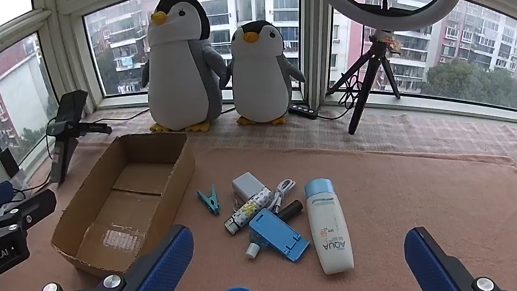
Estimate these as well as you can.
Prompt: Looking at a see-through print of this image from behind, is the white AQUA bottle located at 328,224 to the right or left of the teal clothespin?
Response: left

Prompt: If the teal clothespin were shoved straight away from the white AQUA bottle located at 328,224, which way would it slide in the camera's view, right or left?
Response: left

